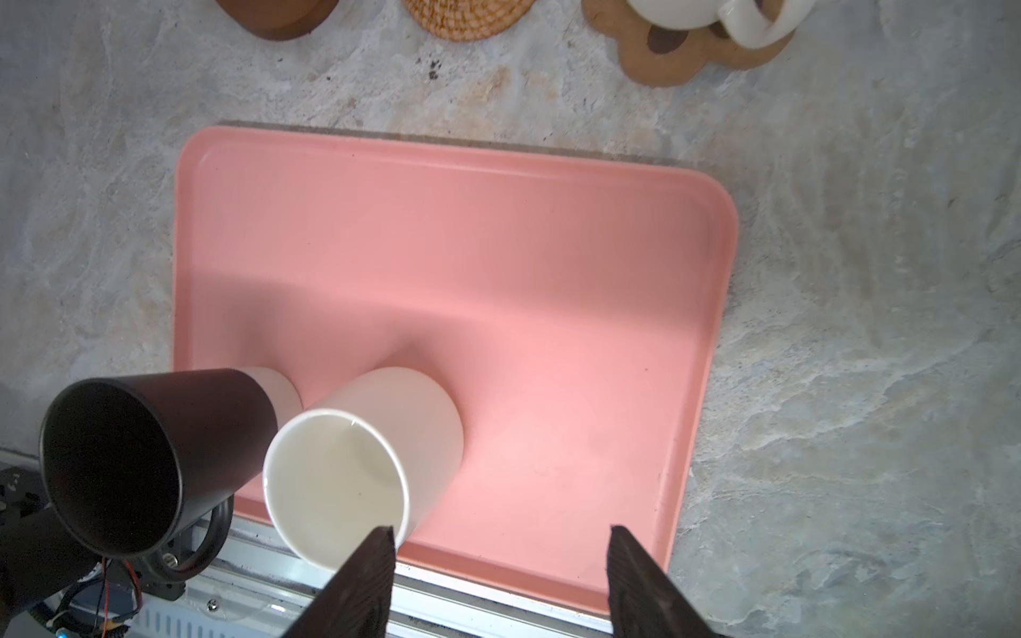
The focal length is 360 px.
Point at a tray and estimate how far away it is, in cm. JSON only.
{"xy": [522, 275], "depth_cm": 23.9}
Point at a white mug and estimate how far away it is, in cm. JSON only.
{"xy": [750, 27], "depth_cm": 18.1}
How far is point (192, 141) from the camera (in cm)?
25.7
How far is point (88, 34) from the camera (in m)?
0.28
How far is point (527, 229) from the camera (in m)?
0.23
